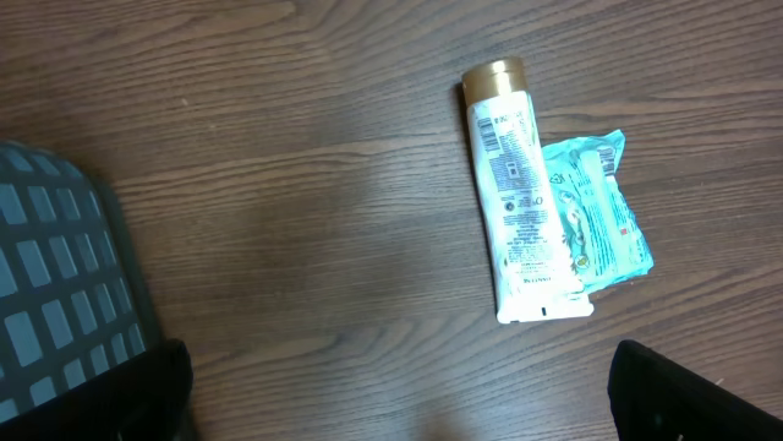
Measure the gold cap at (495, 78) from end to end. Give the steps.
Real span: about 4.6 cm
Endpoints: (464, 89), (523, 70)
Span in the image = sqrt((523 - 464)^2 + (89 - 70)^2) = 62 px
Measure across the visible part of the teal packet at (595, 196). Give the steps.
Real span: about 12.3 cm
Endpoints: (581, 137), (617, 282)
Span in the image = sqrt((617 - 581)^2 + (282 - 137)^2) = 149 px
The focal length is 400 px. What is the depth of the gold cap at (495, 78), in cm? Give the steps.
Distance from the camera = focal length * real span / span in the image = 400 * 4.6 / 62 = 29.7 cm
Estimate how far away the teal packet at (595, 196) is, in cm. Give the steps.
Distance from the camera = focal length * real span / span in the image = 400 * 12.3 / 149 = 33.0 cm
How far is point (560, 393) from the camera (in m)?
0.36
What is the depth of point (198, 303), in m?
0.34
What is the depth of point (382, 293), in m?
0.35
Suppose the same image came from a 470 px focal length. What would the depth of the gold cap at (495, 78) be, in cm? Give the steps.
Distance from the camera = focal length * real span / span in the image = 470 * 4.6 / 62 = 34.9 cm
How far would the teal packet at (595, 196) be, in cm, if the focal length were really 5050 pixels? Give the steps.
Distance from the camera = focal length * real span / span in the image = 5050 * 12.3 / 149 = 416.9 cm
